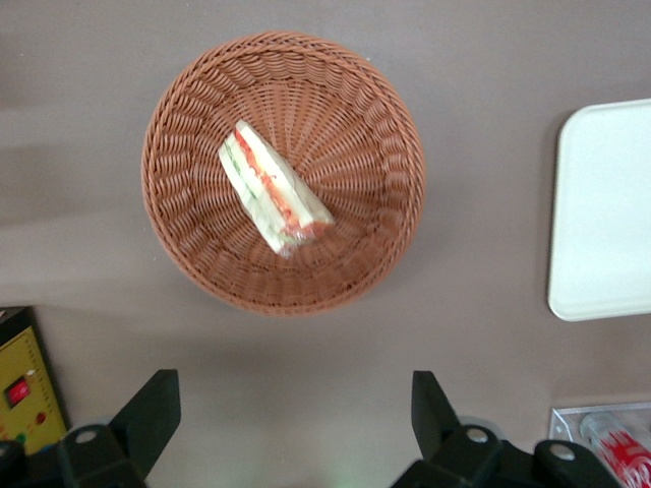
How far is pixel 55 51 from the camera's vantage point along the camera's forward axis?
413 mm

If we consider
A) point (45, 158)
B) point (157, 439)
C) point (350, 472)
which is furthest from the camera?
point (350, 472)

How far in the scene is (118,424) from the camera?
0.369ft

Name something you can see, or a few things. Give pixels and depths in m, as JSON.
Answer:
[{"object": "reddish-brown wicker basket", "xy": [183, 153], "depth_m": 0.426}, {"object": "sandwich", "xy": [274, 191], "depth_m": 0.364}, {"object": "cream tray", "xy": [605, 214], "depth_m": 0.477}]

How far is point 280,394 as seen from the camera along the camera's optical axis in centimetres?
55.5

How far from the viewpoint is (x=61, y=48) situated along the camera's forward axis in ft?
1.354

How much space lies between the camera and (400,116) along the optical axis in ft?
1.269

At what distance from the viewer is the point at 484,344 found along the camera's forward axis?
53.4cm

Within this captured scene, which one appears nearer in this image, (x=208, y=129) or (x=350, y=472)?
(x=208, y=129)

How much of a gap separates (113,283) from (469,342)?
18.58 inches

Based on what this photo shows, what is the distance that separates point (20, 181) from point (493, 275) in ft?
1.905

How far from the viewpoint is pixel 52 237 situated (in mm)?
477

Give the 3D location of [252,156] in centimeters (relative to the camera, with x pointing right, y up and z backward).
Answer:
(-7.4, 9.2, -38.7)

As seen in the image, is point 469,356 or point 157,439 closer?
point 157,439

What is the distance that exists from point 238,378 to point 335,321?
0.160 metres

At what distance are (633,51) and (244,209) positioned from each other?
45.6cm

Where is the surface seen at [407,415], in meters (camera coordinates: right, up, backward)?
(0.114, -0.240, -0.569)

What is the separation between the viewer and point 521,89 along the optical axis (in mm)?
432
